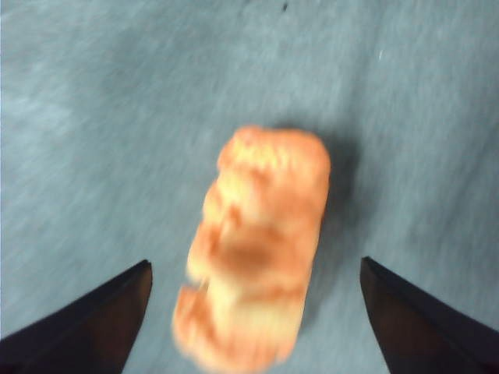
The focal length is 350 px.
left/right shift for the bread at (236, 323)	0.009 metres to the left
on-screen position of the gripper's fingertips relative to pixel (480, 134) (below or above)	Below
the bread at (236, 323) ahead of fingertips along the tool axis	0.011 metres
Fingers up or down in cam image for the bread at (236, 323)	Down
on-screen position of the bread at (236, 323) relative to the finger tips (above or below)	Below
